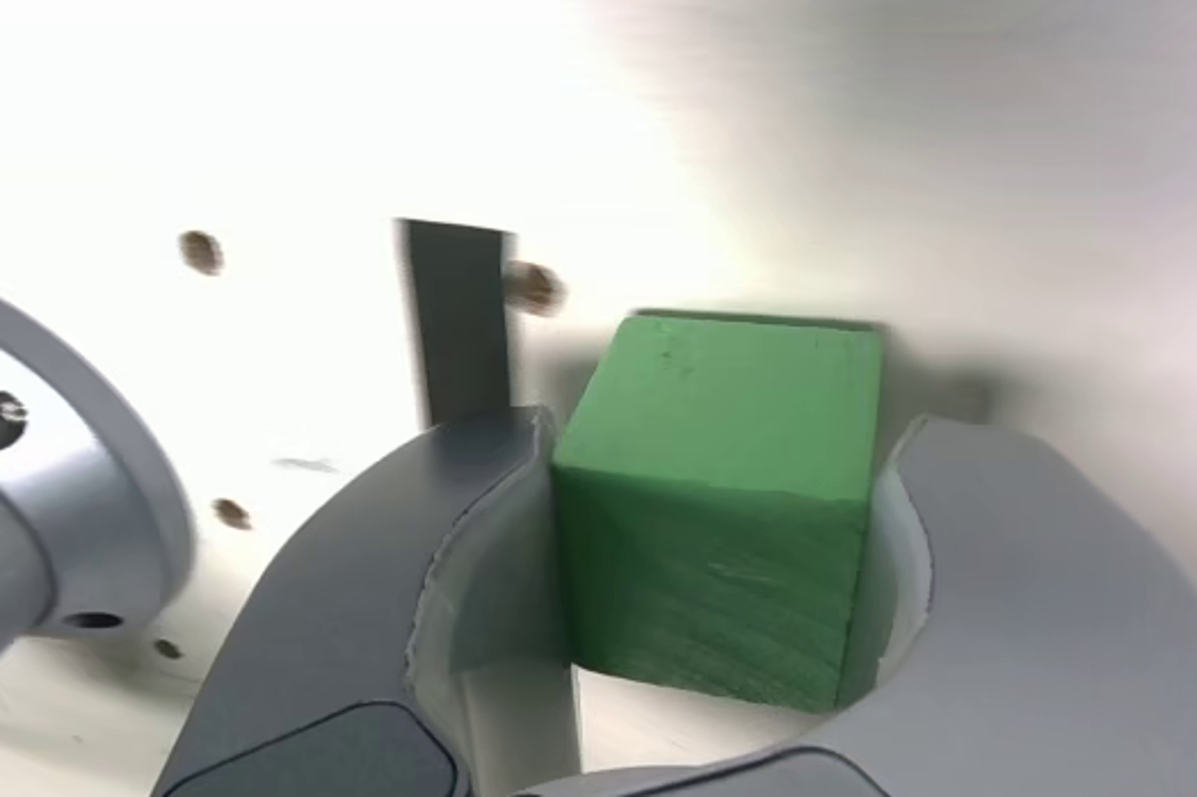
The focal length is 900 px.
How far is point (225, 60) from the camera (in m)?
0.139
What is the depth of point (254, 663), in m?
0.081
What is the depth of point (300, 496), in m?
0.197
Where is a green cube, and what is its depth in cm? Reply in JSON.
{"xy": [725, 512], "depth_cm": 10.9}
